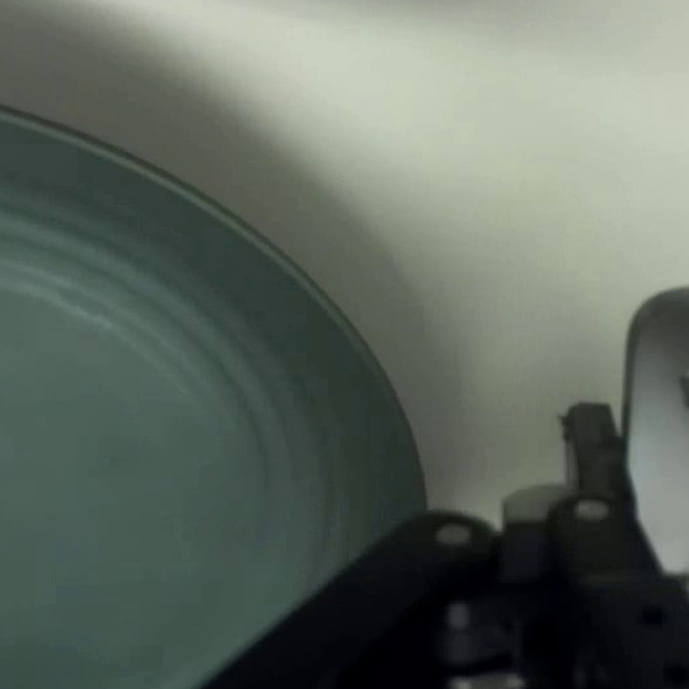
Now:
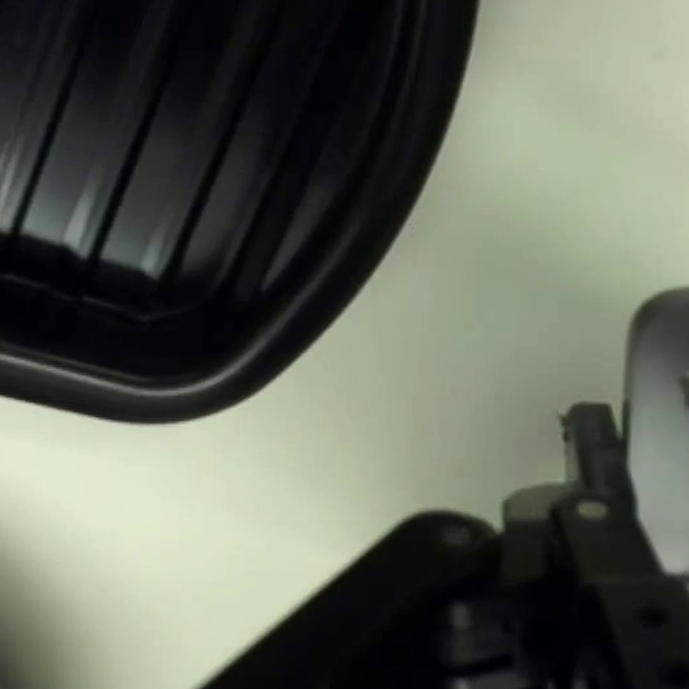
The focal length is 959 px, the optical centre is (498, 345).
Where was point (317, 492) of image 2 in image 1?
[624, 83]
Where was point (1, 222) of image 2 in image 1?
out of view
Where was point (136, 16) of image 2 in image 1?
out of view
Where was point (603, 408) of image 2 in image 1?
on the gripper
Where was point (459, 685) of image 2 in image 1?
on the gripper
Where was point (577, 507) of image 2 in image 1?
on the gripper
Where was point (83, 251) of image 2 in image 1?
out of view
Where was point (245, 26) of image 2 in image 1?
out of view
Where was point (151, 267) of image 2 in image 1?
out of view
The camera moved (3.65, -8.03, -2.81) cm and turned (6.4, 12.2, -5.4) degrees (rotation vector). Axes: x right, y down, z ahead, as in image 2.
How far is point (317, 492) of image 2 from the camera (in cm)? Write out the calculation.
Same point in image 1: (624, 83)
Lens distortion: small
Without the rotation = (624, 83) rotated by (-6.4, -12.2, 5.4) degrees = (437, 200)
Disparity in y = 200 - 492 = -292 px
Pixels from centre = 200 - 345 = -145 px
Depth = (focal length * move down - pixels from centre * move ahead) / disparity = (959 * (-8.03) - (-145) * (-2.81)) / (-292) = (-7700.77 - 407.45) / (-292) = -8108.22 / (-292) = 27.8 cm
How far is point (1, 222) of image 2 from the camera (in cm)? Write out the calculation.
Same point in image 1: out of view, so can't triangulate
Depth by eye ~ 21.4 cm
